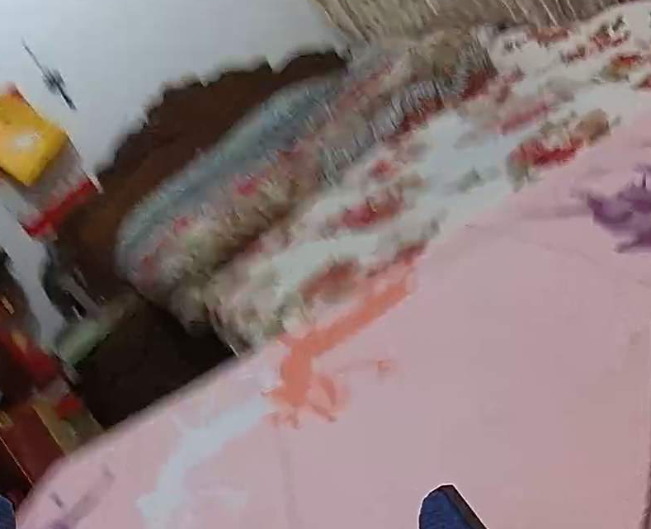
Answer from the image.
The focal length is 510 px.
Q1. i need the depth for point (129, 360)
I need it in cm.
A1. About 171.7cm from the camera.

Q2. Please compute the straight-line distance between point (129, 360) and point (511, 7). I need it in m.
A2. roughly 1.935m

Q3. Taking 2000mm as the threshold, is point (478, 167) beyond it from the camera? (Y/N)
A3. N

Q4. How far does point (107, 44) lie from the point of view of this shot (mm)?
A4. Somewhere near 2101mm.

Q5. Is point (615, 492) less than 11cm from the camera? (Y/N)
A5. N

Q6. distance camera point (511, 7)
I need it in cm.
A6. Maybe 161.0cm.

